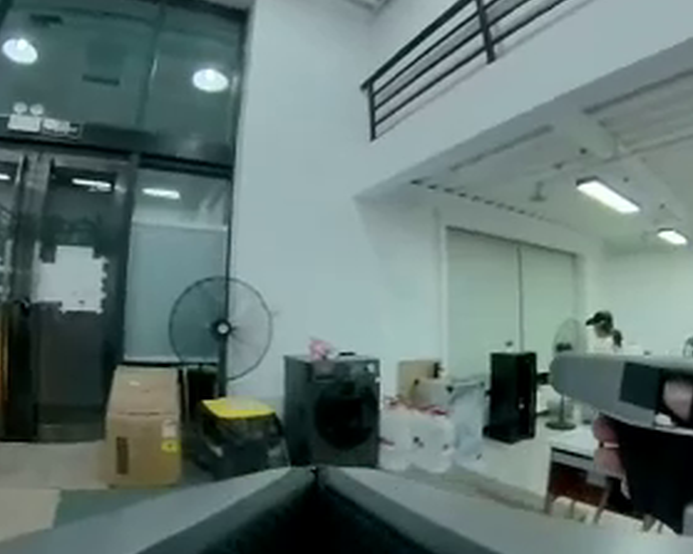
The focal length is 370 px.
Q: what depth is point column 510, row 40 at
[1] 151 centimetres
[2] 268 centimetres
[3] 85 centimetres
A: 2
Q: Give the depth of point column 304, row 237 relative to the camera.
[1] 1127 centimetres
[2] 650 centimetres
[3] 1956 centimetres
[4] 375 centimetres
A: 4
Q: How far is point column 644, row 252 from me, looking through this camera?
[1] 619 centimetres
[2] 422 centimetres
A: 1
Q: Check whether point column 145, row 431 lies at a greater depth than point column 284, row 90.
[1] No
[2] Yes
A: 1
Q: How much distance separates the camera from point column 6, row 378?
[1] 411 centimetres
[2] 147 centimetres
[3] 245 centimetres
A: 3
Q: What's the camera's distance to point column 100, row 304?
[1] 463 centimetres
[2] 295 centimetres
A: 2
